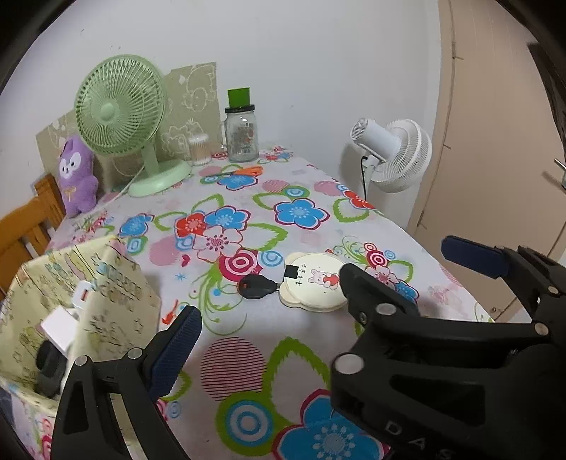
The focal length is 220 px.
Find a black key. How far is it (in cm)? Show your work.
Position in the image: (256, 287)
Endpoints: (237, 286), (278, 286)
Size in pixels = 278 - 237 = 41 px
True size: about 4.4 cm
Distance from the camera = focal length * true size / size in pixels = 220 * 4.4 / 41 = 23.6 cm
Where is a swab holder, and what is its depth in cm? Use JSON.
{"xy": [200, 150], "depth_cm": 49.3}
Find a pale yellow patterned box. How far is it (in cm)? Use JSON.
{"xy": [117, 301], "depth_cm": 12.4}
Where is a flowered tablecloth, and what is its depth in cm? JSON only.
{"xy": [248, 336], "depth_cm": 18.4}
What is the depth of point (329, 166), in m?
0.789
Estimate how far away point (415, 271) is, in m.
0.234
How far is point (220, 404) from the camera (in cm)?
13.6
